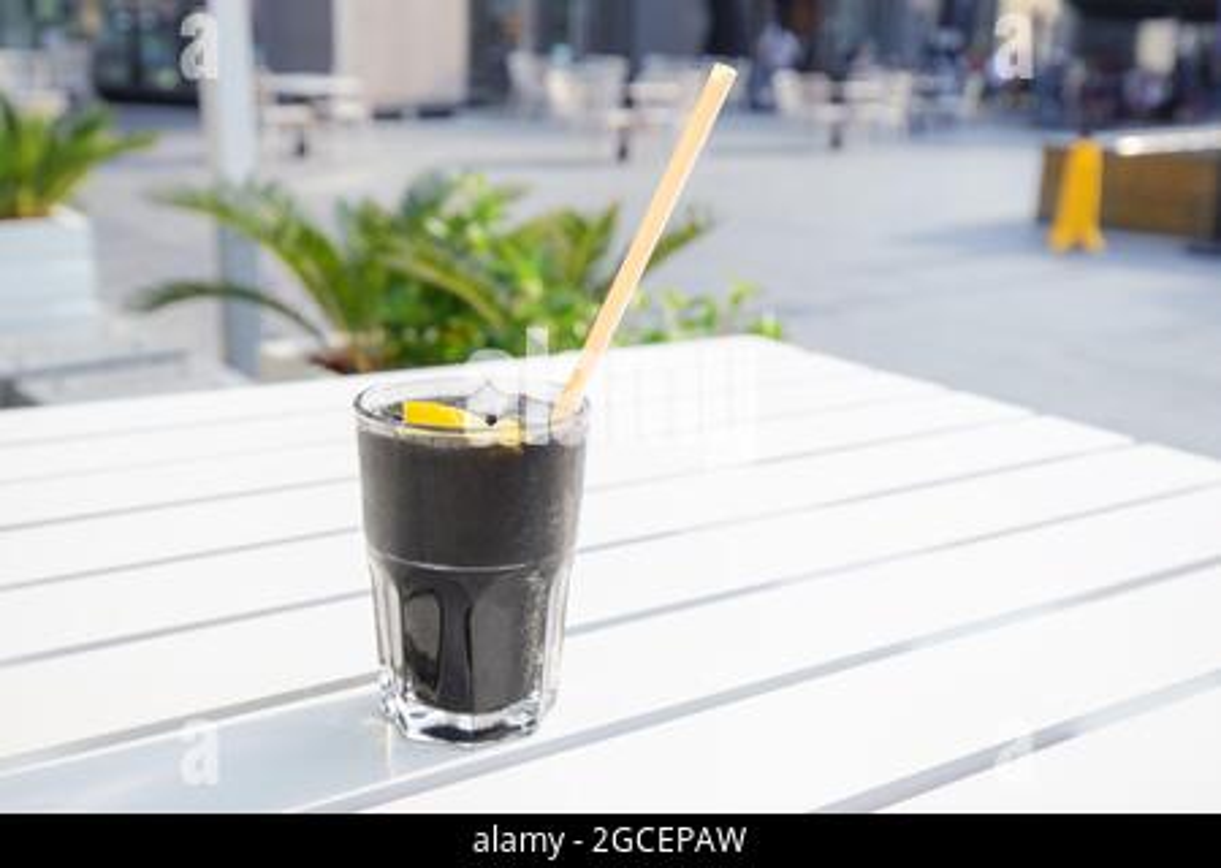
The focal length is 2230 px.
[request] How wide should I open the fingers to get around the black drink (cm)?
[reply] 7cm
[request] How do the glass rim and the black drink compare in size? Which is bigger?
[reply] the black drink
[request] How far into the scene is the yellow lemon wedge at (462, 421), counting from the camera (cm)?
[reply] 81cm
